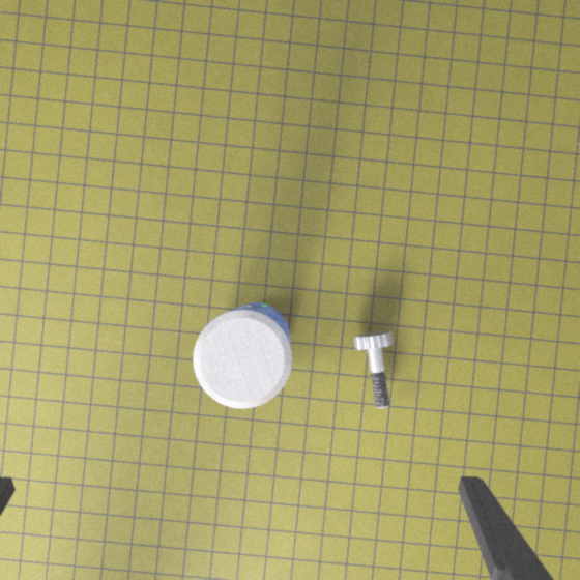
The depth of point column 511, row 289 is 41 cm.
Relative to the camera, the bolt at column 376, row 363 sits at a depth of 38 cm.
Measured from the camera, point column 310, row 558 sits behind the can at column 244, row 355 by 14 cm.
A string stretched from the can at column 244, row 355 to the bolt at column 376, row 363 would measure 15 cm.
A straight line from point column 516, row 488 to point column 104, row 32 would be 49 cm long.
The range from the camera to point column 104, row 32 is 40 cm.
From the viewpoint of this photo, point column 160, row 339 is 40 cm away.
